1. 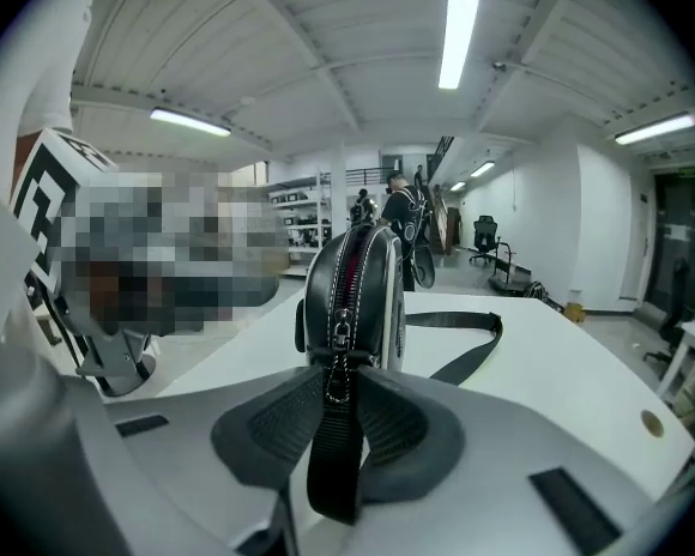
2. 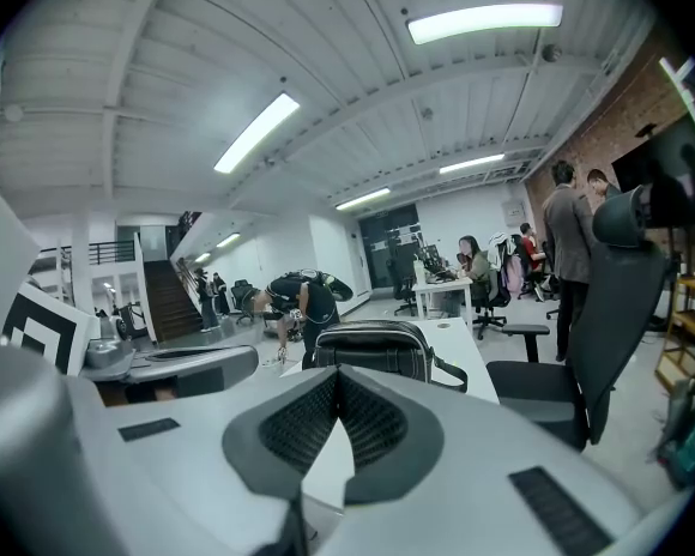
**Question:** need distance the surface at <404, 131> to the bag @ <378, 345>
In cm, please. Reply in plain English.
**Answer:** About 295 centimeters, straight-line.

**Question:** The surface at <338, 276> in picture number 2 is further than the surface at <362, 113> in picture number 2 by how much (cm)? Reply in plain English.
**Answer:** Approximately 265 centimeters.

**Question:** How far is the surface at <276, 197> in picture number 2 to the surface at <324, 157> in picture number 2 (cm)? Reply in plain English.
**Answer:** That's roughly 149 centimeters.

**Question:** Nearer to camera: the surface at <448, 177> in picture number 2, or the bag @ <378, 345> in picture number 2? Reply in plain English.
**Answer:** It's the bag @ <378, 345> in picture number 2.

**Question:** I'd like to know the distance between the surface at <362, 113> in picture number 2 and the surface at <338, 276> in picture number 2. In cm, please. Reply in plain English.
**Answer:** It's about 316 centimeters.

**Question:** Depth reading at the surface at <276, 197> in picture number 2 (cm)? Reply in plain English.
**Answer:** 348 centimeters, roughly.

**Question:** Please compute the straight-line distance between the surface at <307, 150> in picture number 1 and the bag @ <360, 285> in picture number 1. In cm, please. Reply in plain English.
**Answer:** Estimated: 402 centimeters.

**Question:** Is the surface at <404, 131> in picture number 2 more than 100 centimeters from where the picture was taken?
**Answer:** yes

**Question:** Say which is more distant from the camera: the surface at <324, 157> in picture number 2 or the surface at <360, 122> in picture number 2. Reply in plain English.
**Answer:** The surface at <324, 157> in picture number 2 lies farther out.

